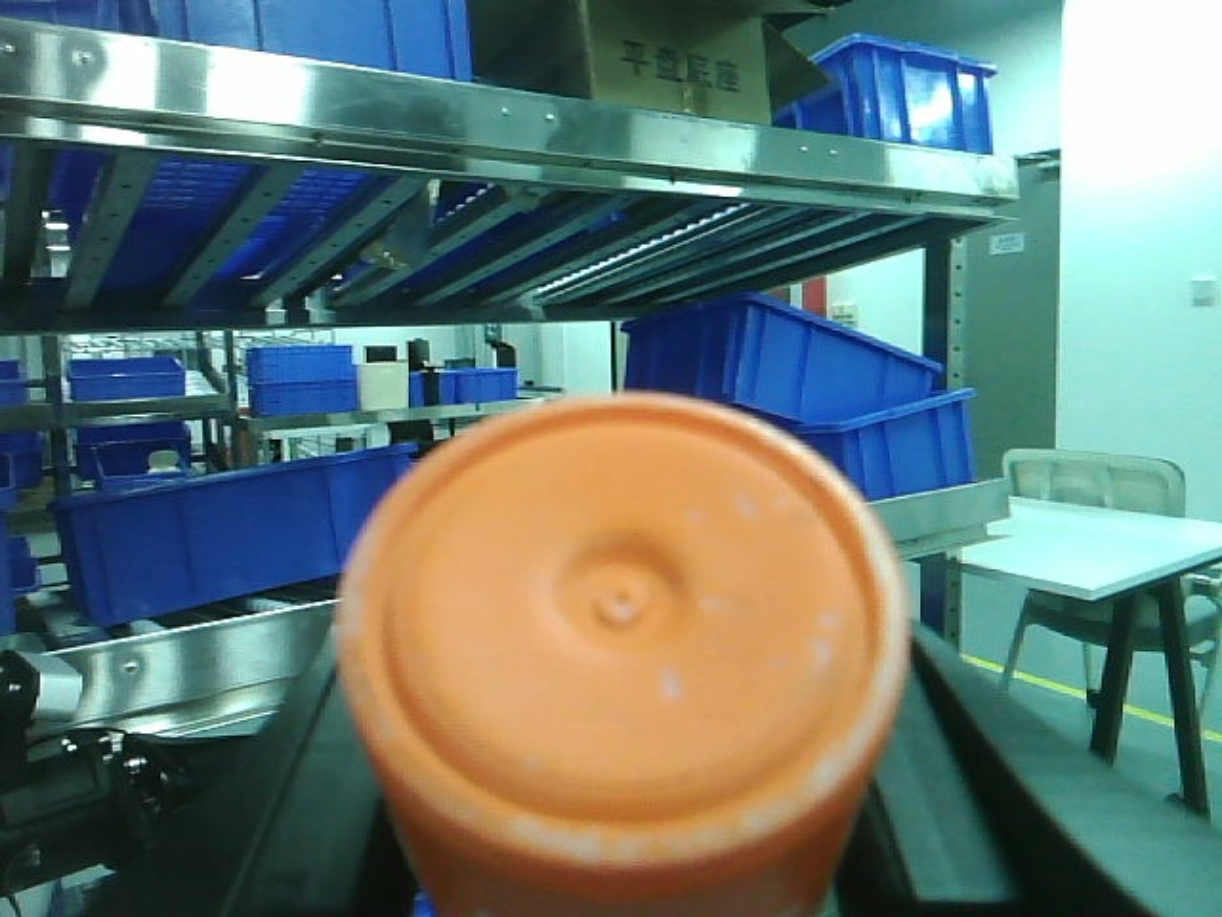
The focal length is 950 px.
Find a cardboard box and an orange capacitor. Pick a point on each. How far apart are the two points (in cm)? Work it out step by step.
Cardboard box: at (673, 54), depth ≈ 131.0 cm
Orange capacitor: at (621, 631), depth ≈ 7.8 cm
Gap across the image ≈ 53.3 cm
Depth gap = 131.0 - 7.8 = 123.2 cm
Total distance = √(gap across the image² + depth gap²) = √(53.3² + 123.2²) = 134.2 cm
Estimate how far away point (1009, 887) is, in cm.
7.5
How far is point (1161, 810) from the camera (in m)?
0.074
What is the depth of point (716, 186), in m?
1.073
